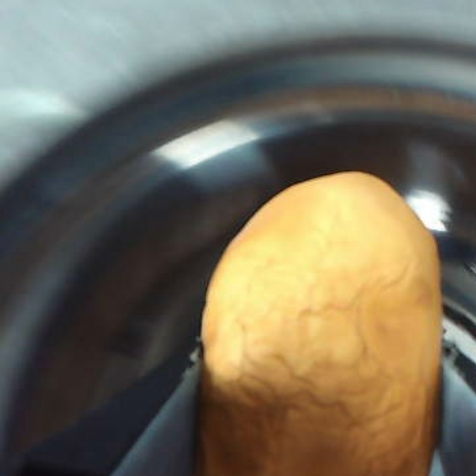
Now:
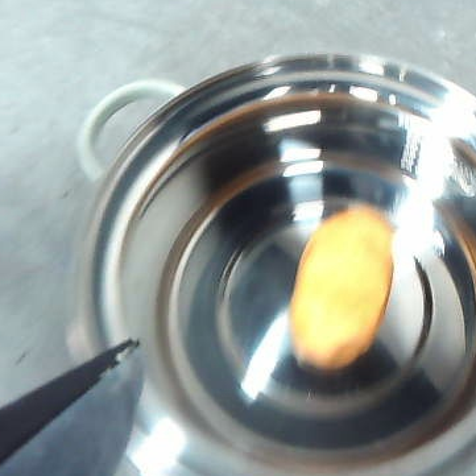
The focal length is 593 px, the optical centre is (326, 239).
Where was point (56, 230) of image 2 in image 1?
out of view
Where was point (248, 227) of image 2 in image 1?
hidden
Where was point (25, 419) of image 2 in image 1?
on the gripper
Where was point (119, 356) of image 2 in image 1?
on the gripper
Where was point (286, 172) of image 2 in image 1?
hidden
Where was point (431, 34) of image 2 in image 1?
out of view
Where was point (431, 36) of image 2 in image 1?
out of view
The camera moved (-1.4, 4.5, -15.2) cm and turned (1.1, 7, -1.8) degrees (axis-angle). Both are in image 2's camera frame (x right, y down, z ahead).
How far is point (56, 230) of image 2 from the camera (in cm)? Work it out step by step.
Same point in image 1: out of view, so can't triangulate
Depth by eye ≈ 43.3 cm
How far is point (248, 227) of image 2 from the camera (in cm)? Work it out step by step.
Same point in image 1: hidden, so can't triangulate
Depth by eye ≈ 38.0 cm
